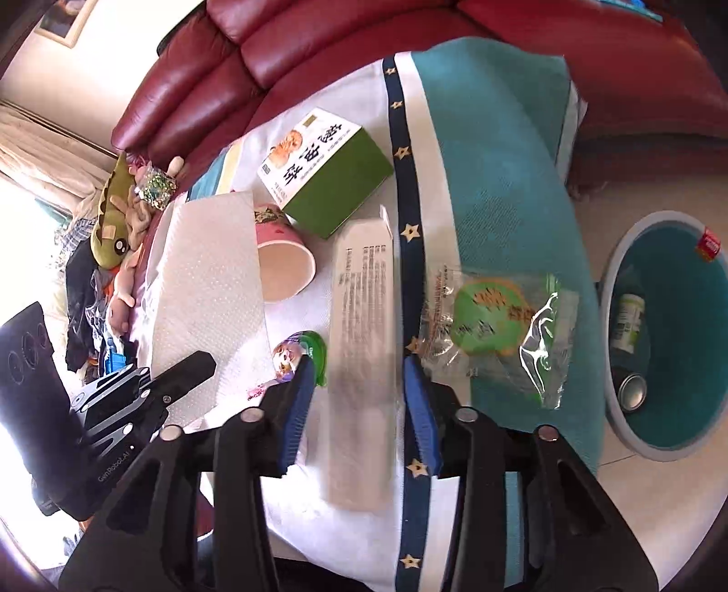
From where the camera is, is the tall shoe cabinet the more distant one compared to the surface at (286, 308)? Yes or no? I don't see any tall shoe cabinet in this image.
Depth of the green round label from the viewer? 5.5 inches.
Find the pink paper cup and give the pixel. (280, 253)
What's the depth of the surface at (467, 397) in this frame? 6.3 inches.
